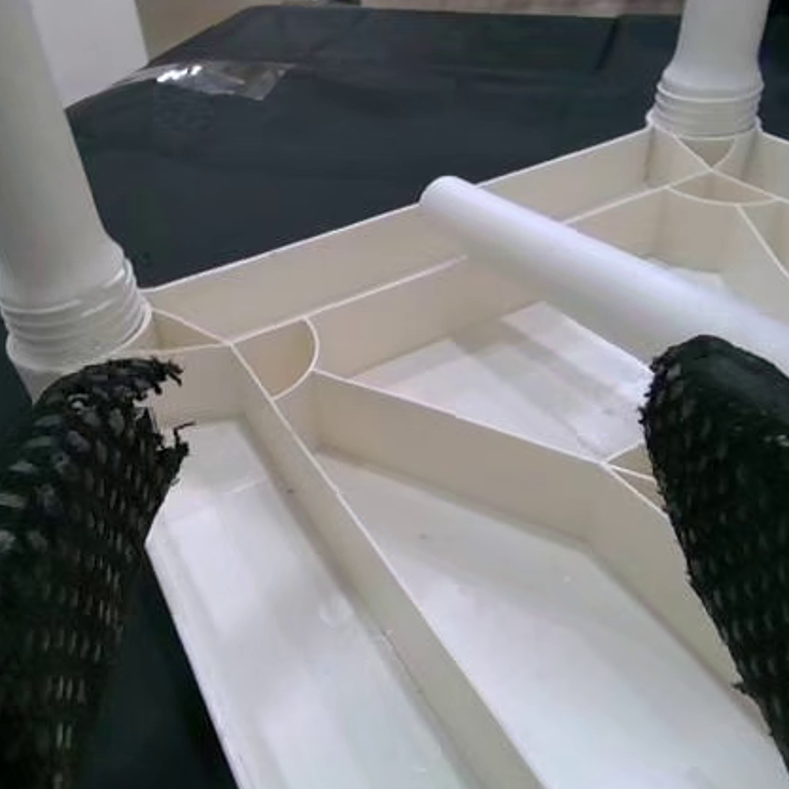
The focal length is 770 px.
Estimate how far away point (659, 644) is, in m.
0.20
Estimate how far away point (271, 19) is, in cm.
78.3
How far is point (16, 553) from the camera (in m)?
0.06
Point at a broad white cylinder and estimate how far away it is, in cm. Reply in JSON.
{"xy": [710, 86], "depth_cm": 36.9}
